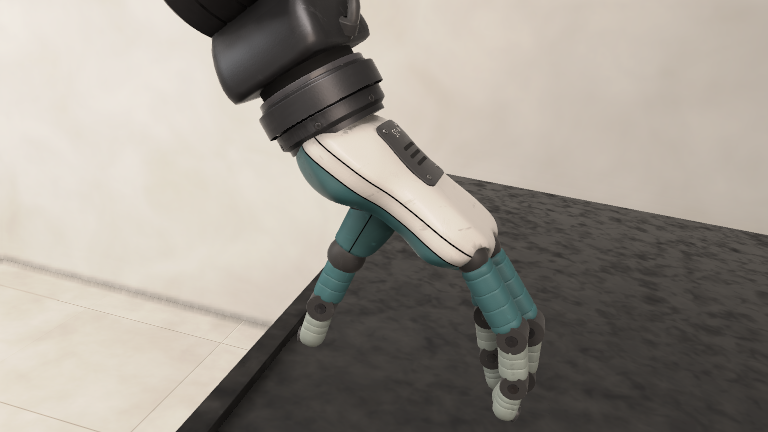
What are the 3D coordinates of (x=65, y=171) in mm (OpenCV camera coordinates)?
(-1338, -187, 2574)

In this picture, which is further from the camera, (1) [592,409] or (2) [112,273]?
(2) [112,273]

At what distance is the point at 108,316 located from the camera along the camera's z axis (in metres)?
2.462

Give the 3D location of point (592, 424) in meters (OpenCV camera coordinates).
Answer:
(0.258, 0.258, 0.757)

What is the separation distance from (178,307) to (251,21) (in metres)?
2.499

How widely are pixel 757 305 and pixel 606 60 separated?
1.016 m

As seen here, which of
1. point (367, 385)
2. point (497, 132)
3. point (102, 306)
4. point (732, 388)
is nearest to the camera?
point (367, 385)

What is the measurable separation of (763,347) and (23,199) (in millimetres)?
2767

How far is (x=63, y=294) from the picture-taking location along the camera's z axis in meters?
2.576

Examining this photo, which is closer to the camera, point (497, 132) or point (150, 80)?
point (497, 132)

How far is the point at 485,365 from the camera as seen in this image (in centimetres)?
34.9

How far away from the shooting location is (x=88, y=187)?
2570 mm

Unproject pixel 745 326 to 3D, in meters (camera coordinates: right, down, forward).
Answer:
(0.645, 0.197, 1.092)

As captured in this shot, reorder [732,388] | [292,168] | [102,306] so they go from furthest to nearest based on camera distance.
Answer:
1. [102,306]
2. [292,168]
3. [732,388]

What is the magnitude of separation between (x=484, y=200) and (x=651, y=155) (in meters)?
0.734

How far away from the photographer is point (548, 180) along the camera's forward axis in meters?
2.108

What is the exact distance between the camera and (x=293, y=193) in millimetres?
2352

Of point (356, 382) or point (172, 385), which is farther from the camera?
point (172, 385)

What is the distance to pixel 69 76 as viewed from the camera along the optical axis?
8.000ft

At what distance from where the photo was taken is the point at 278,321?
33.86 inches

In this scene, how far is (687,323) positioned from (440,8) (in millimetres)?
1343

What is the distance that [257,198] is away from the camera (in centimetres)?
239.5

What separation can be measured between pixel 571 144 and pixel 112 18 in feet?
5.758
